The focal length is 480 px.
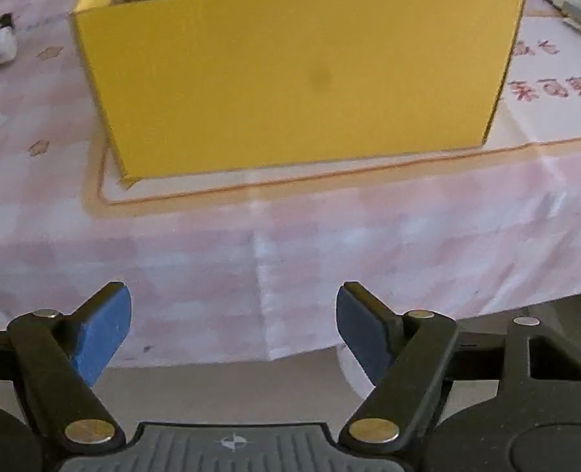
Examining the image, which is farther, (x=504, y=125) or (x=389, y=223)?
(x=504, y=125)

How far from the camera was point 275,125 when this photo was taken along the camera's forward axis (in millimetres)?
269

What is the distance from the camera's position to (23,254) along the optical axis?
0.872ft

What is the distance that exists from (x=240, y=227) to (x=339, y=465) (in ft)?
0.735

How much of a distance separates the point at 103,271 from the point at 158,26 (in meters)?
0.152

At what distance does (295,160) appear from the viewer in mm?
294

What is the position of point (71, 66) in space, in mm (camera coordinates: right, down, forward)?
(-191, -147, 375)

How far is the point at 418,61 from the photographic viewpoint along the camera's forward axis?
0.807 ft

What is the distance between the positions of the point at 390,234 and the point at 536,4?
381mm

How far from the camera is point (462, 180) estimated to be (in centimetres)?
29.3

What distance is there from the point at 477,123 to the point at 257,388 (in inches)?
31.60

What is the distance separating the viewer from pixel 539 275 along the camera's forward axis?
37.6 cm

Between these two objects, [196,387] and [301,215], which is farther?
[196,387]

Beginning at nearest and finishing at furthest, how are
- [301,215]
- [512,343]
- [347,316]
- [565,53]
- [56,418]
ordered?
[56,418], [512,343], [347,316], [301,215], [565,53]

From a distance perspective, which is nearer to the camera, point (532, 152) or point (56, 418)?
point (56, 418)

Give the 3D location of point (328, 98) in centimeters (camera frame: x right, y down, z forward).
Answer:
(2.2, -7.5, 25.9)

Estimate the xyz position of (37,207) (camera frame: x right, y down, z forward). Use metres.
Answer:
(-0.158, -0.015, 0.276)

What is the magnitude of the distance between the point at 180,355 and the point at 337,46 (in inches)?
10.93

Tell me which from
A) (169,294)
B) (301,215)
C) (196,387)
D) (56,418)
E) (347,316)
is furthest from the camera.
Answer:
(196,387)

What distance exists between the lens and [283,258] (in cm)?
29.2

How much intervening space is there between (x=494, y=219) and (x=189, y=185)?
198mm

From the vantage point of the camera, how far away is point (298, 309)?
0.343 metres

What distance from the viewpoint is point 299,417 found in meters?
0.932
